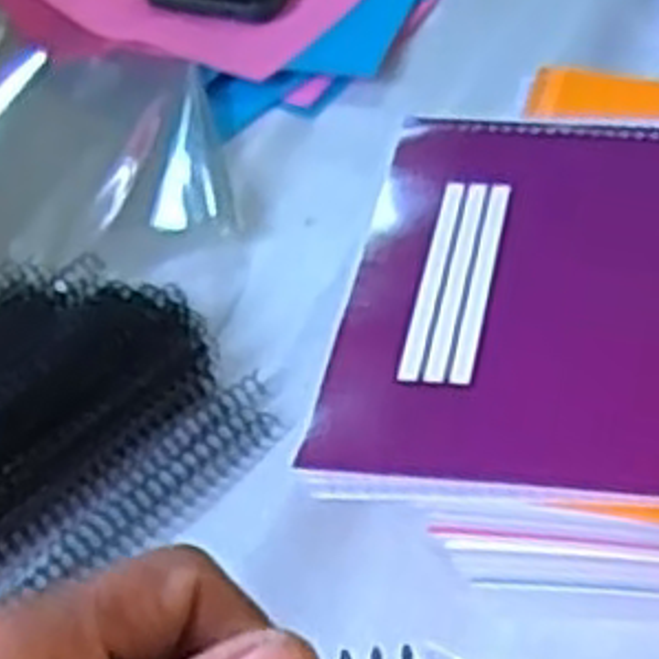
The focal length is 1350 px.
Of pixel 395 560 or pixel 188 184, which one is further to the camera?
pixel 188 184

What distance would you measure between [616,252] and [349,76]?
0.268m

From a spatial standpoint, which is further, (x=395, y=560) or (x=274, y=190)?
(x=274, y=190)

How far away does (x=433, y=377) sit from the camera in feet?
1.595

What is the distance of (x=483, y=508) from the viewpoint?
47.2 centimetres

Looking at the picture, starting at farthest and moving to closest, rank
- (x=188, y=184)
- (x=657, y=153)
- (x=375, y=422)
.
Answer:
(x=188, y=184)
(x=657, y=153)
(x=375, y=422)

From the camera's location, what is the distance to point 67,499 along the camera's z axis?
550 mm

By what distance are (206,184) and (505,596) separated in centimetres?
28.7

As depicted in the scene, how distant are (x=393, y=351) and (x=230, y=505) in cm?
10.4

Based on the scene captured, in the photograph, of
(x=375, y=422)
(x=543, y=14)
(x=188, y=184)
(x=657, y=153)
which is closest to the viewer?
(x=375, y=422)

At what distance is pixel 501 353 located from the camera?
0.492 m

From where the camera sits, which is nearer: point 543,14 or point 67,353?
point 67,353

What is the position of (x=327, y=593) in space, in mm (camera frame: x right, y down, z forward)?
(0, 98, 506)

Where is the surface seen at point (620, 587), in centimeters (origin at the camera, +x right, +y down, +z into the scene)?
(10.3, 9.2, 47.1)

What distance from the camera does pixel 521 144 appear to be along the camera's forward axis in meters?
0.551

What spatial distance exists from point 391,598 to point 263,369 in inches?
5.31

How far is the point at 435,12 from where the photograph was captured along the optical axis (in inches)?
30.48

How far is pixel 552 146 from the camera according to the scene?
0.547 meters

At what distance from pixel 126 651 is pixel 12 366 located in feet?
1.088

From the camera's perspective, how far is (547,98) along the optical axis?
0.610 metres

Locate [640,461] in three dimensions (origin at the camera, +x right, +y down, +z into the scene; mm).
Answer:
(110, 47, 471)

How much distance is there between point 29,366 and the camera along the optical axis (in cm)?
57.9

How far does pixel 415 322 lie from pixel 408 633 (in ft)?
0.367
